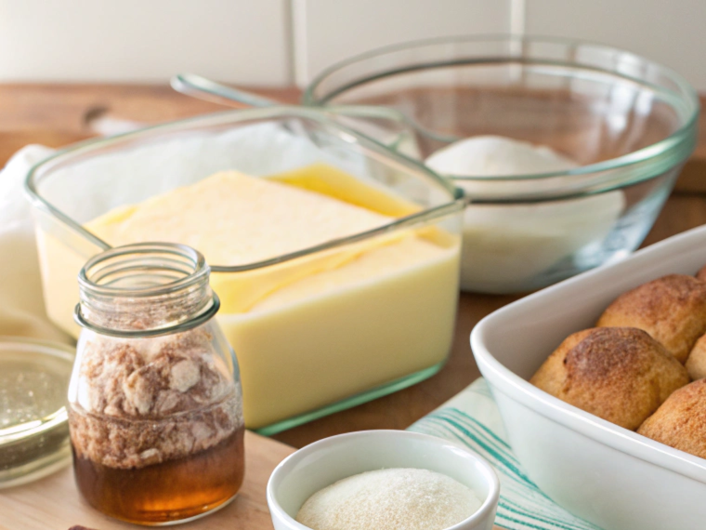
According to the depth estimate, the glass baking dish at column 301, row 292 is 77.0 cm from the camera.
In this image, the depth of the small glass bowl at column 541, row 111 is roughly 106.4 cm.
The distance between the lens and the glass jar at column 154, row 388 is 69.5 cm.
